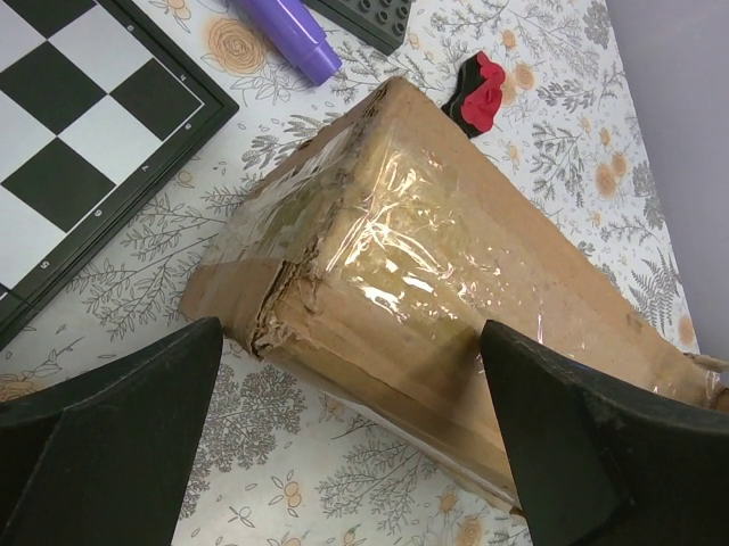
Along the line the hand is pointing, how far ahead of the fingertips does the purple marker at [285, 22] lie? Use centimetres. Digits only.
23.0
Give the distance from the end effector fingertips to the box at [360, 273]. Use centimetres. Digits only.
3.1
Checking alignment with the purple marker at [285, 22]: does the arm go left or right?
left
